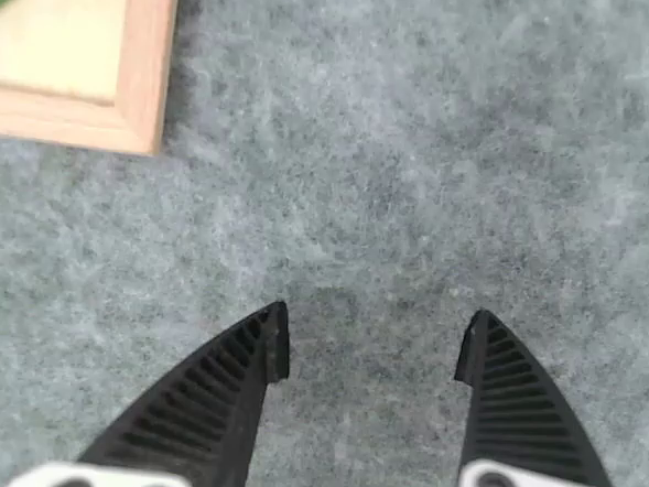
Along the camera's viewing axis, the surface at [325, 381] is 13.5 centimetres out.
Of the surface at [53, 160] and the surface at [422, 320], the one farther from the camera is the surface at [422, 320].
The distance between the lens and the surface at [579, 61] is 14.1 centimetres.
Straight-line distance, the surface at [287, 271] to the surface at [422, 320]: 4.0 centimetres.
The scene depth at the surface at [327, 65] is 12.9 centimetres.
